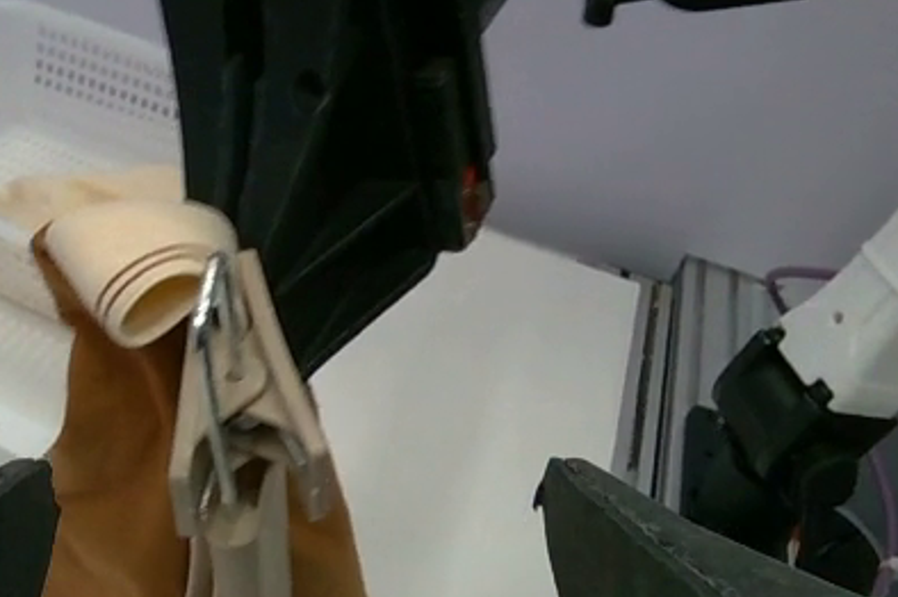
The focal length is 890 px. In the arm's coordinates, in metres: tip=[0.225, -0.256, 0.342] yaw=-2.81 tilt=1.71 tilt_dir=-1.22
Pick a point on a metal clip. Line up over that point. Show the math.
Metal clip: pixel (249, 434)
Going straight down, the gripper lands at: (296, 475)
Offset right in the picture ≈ -0.008 m
Offset up in the picture ≈ 0.013 m
Picture right, in the arm's axes = (cos(yaw), sin(yaw)) = (cos(-2.81), sin(-2.81)) = (-0.946, -0.326)
Picture up, in the arm's axes = (-sin(yaw), cos(yaw)) = (0.326, -0.946)
Move = offset right × picture right + offset up × picture up = -0.008 × (-0.946, -0.326) + 0.013 × (0.326, -0.946) = (0.012, -0.010) m
Target = tip + move = (0.225, -0.256) + (0.012, -0.010) = (0.237, -0.266) m
Length of the move = √(0.012² + (-0.010)²) = 0.016 m
Lined up before the move (within 0.02 m)? 0.016 < 0.02, so yes
